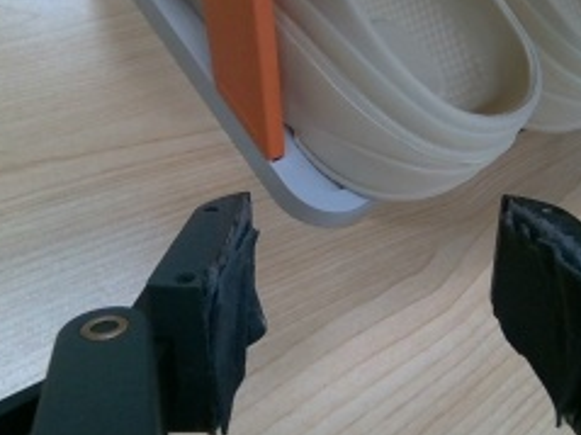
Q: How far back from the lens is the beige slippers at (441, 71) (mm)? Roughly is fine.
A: Around 203 mm.
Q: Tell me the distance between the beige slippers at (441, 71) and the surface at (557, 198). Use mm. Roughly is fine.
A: Around 103 mm.
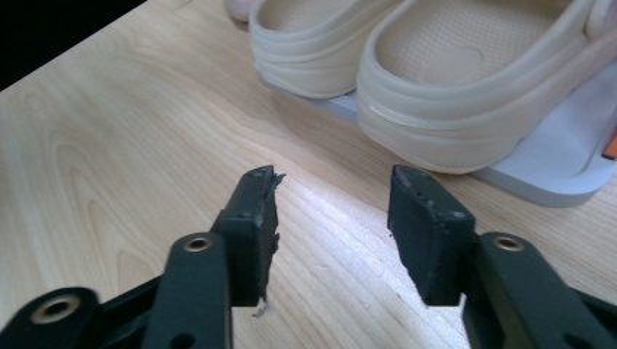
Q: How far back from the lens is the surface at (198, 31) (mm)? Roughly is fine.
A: Around 336 mm.
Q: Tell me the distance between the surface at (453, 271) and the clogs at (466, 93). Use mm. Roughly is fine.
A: Around 80 mm.
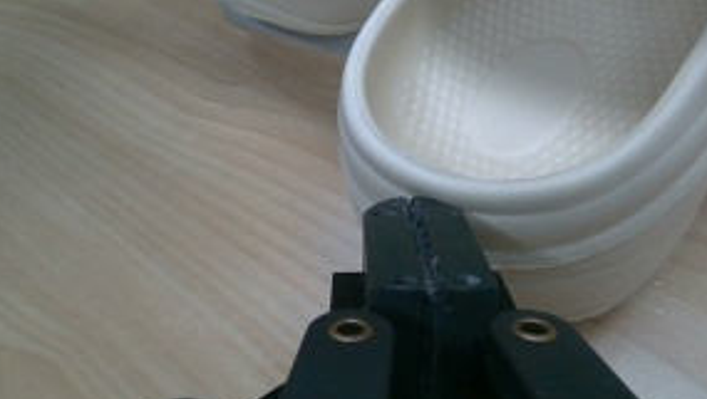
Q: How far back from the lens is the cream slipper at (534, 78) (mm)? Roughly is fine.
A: Around 154 mm.
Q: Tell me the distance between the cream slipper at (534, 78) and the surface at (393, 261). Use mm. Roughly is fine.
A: Around 95 mm.
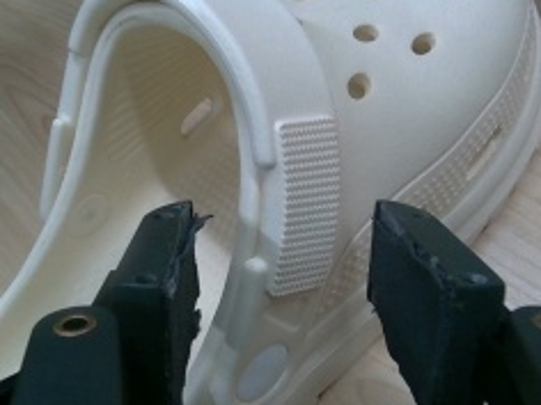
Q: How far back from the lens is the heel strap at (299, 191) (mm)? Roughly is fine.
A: Around 102 mm.
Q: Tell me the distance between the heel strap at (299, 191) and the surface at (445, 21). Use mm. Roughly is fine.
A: Around 75 mm.
